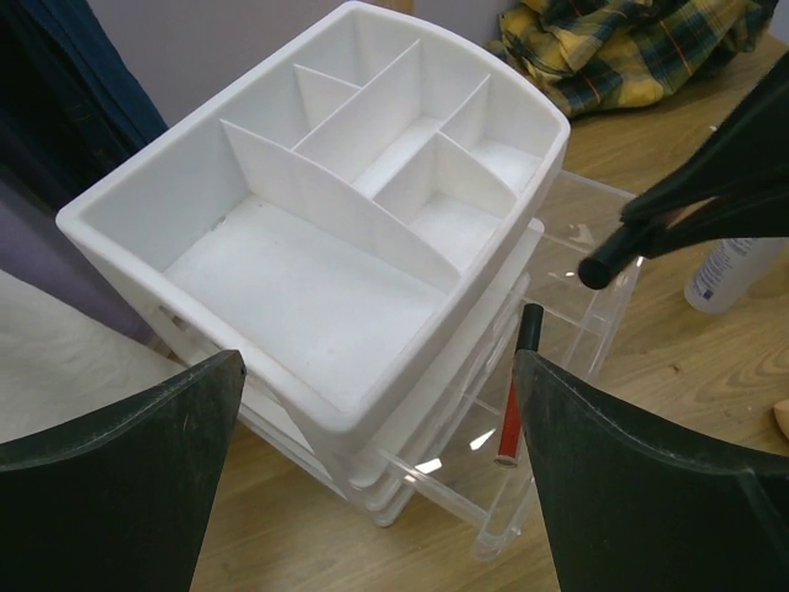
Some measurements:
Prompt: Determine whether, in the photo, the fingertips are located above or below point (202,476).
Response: above

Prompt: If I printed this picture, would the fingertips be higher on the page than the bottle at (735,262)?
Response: no

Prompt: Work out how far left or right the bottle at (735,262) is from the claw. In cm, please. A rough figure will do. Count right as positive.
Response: 30

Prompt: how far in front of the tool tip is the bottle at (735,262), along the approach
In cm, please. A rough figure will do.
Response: 21

